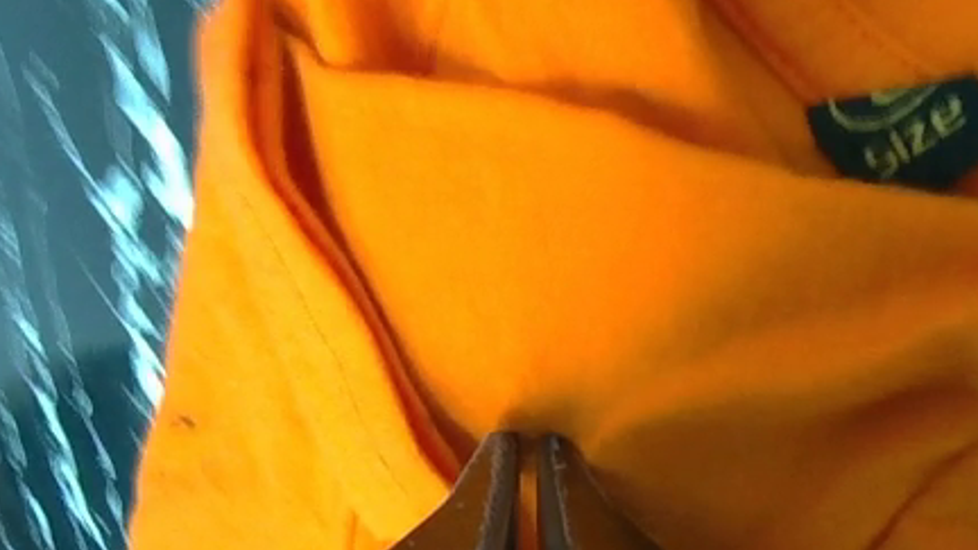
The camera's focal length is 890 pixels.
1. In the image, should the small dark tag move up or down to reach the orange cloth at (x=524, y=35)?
up
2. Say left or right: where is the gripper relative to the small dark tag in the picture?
left
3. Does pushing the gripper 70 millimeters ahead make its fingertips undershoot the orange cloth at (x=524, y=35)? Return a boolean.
false
